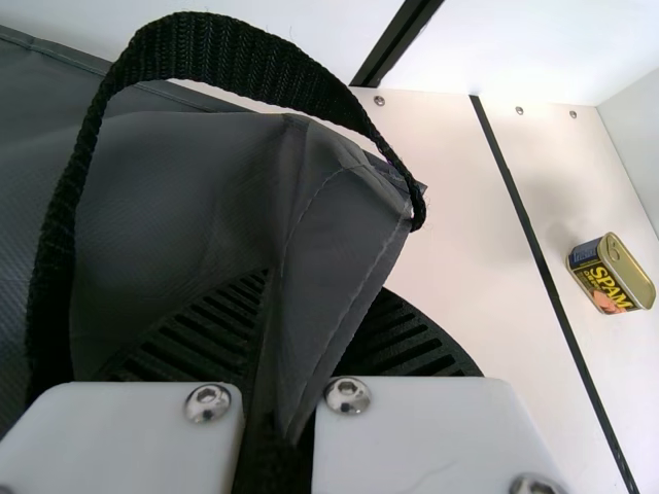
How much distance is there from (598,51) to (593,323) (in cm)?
35.9

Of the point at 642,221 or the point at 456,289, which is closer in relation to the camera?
the point at 456,289

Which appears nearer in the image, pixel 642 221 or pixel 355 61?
pixel 355 61

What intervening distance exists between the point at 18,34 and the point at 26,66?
33 mm

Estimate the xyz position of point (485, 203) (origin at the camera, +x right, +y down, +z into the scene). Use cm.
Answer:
(18.7, -4.5, 48.1)

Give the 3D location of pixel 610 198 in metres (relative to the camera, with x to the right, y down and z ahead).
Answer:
(0.435, -0.066, 0.616)

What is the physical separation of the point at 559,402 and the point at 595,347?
0.348ft

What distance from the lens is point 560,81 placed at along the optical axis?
1.887ft

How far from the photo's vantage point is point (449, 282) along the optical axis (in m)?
0.417

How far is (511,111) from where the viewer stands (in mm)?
570

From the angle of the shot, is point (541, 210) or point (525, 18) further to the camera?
point (541, 210)

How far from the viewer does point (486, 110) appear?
0.544 m

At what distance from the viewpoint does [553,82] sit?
0.573 meters

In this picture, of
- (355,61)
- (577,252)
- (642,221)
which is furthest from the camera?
(642,221)

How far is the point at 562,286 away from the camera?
49.6 cm

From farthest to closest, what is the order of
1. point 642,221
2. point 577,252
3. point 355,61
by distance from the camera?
point 642,221
point 577,252
point 355,61

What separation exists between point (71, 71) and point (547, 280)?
0.522 meters

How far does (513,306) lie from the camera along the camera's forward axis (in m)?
0.447

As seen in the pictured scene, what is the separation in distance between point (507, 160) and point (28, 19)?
1.688 ft

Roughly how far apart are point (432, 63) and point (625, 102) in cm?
43.0

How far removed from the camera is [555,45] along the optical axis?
489 mm

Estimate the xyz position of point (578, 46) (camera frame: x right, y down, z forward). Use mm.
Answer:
(315, -246, 503)

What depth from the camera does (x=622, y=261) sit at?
49.4cm
